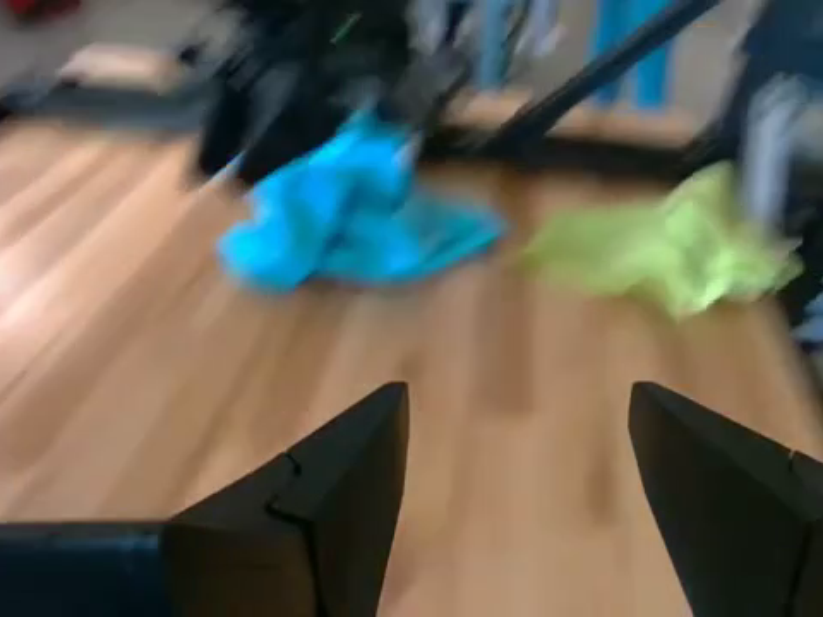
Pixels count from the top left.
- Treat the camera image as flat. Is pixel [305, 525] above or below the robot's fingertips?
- below
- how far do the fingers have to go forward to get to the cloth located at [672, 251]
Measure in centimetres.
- 33.0 centimetres
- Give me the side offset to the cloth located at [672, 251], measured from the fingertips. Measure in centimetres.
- right by 14.2 centimetres
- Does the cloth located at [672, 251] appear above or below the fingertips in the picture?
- above
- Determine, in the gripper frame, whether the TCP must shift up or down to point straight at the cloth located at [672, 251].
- down
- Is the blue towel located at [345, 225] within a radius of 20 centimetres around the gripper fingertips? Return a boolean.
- false
